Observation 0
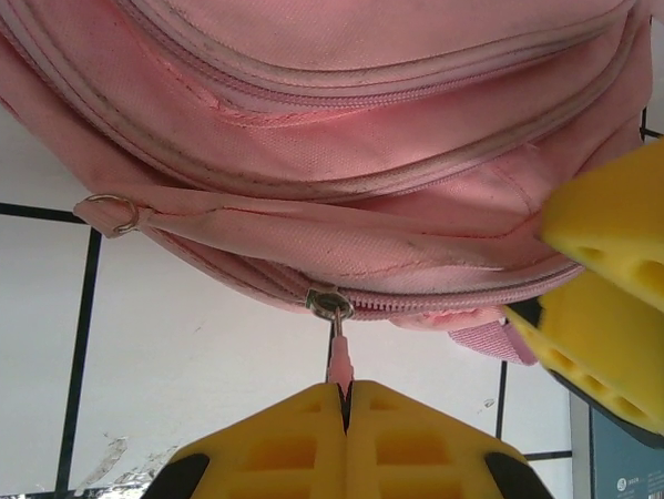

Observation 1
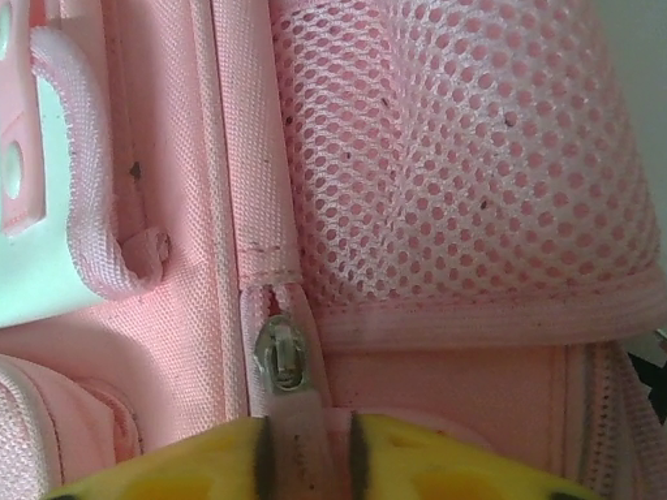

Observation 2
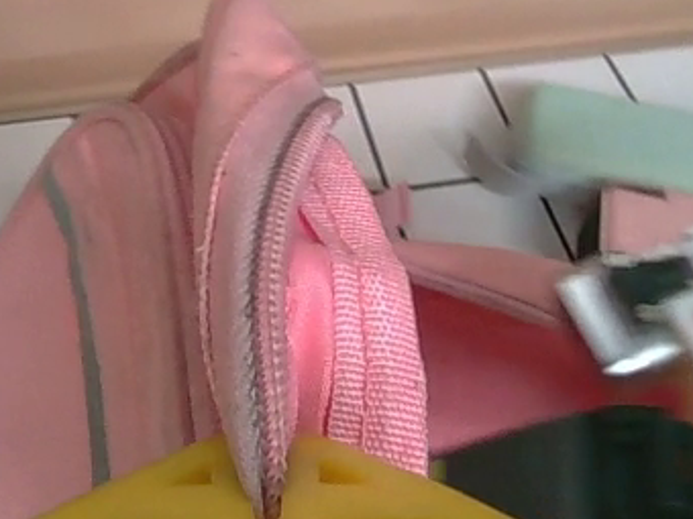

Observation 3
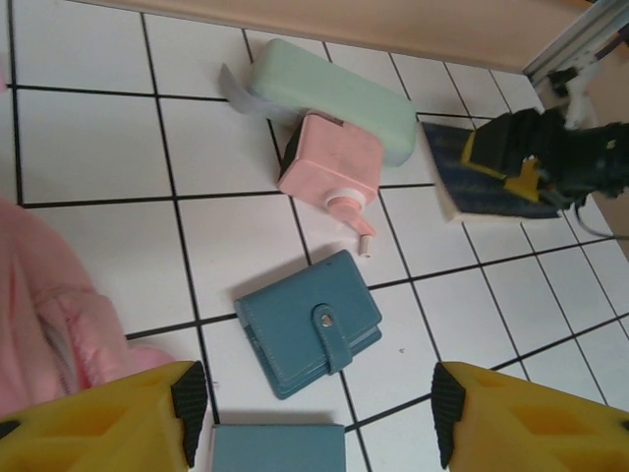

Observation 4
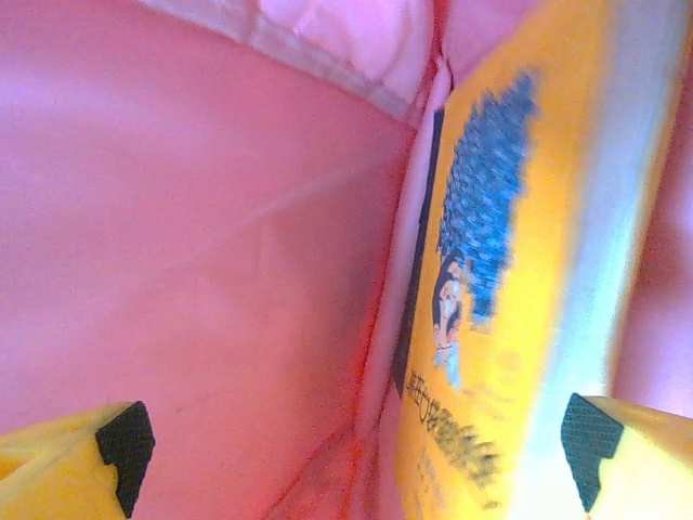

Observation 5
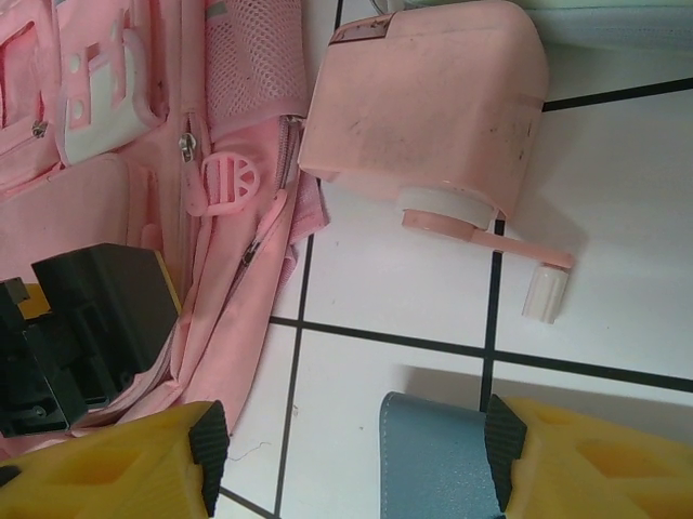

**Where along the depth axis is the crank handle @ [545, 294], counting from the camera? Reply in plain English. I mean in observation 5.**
Approximately 6.3 in.

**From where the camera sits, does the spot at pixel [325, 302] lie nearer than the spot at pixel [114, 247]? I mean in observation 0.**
yes

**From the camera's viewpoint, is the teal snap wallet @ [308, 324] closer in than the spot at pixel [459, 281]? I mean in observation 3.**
yes

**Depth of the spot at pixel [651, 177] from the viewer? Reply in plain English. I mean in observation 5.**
Roughly 5.7 in.

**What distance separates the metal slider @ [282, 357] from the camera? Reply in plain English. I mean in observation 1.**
Approximately 3.5 in.

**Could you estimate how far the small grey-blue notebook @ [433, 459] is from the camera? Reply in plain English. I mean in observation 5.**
Looks like 6.2 in.

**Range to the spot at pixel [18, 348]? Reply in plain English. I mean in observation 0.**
Roughly 6.0 in.

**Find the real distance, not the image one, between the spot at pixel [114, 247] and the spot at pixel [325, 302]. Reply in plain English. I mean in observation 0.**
That's roughly 3.8 in.

